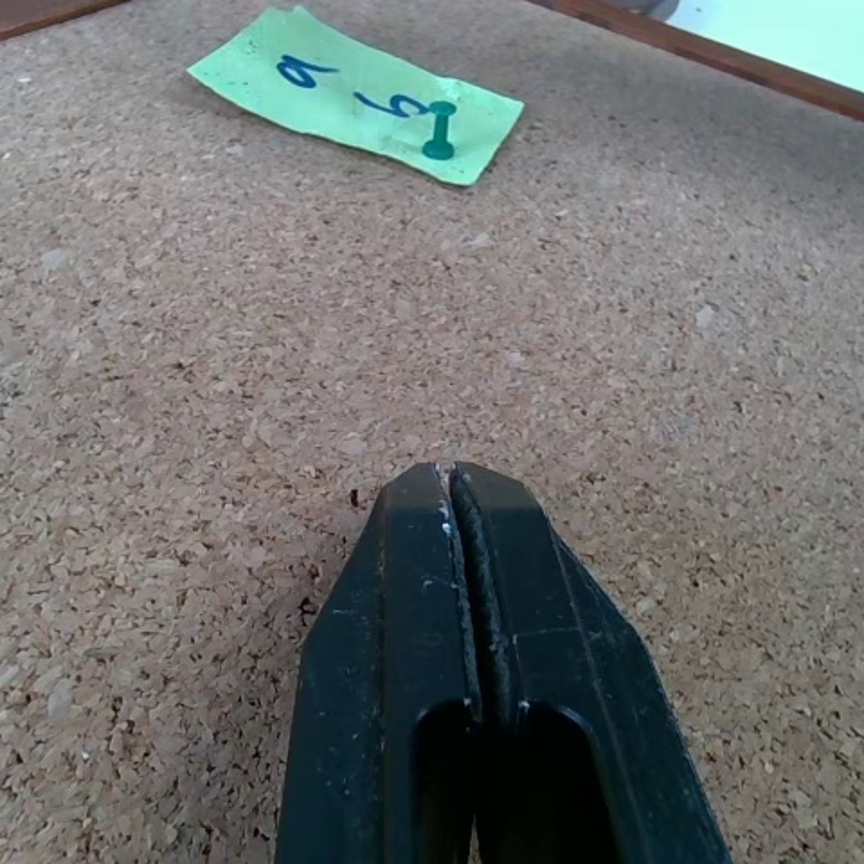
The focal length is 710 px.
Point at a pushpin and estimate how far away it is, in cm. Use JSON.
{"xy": [436, 148], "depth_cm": 17.6}
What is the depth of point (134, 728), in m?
0.086
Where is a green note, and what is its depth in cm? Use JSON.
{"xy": [292, 71], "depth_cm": 18.9}
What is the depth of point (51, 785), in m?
0.081
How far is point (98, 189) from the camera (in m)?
0.150
